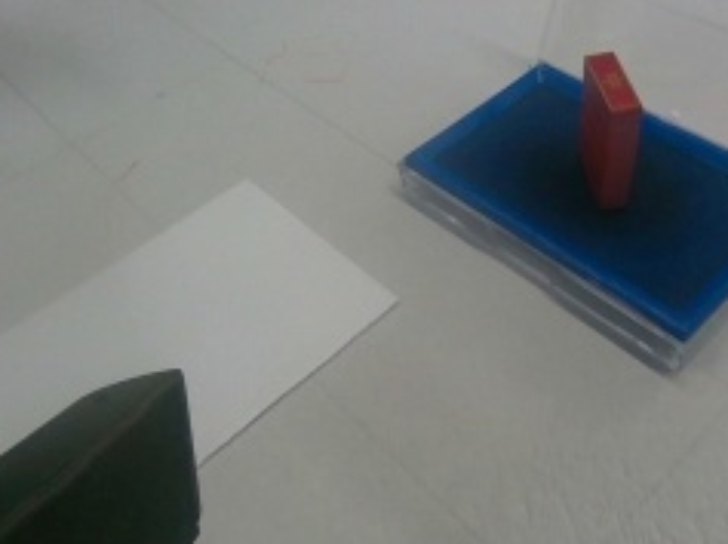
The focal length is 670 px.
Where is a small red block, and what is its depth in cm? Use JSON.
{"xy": [612, 130], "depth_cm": 21.3}
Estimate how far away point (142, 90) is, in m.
0.340
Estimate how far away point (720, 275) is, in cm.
22.2
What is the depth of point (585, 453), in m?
0.205
